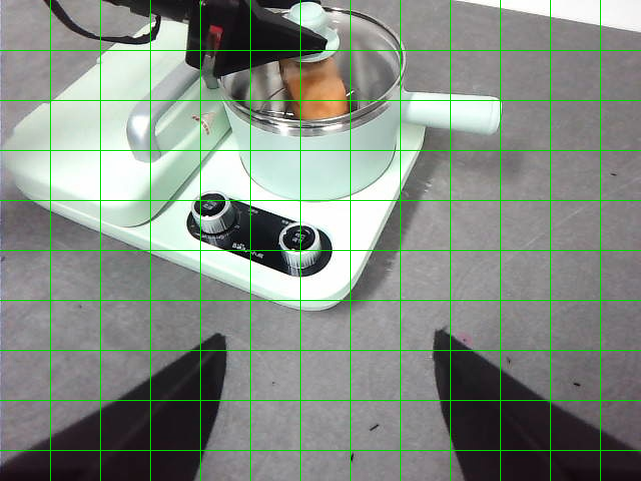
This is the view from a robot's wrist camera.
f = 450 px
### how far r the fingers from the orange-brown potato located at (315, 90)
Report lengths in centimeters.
~29.8 cm.

